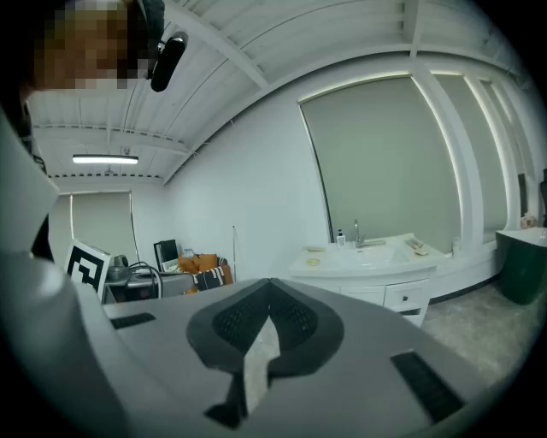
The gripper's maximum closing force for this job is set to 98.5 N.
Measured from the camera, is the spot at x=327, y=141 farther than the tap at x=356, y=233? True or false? true
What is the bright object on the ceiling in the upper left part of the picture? A long ceiling light
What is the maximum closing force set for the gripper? 98.5 N
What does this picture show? A fisheye view from a gripper shows a white-walled room with a white sink cabinet, window blinds, some cluttered items and a green tub at the right.
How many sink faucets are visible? There is one faucet.
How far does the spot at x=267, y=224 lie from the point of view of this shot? 1.53 m
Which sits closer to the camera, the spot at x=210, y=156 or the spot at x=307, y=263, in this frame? the spot at x=307, y=263
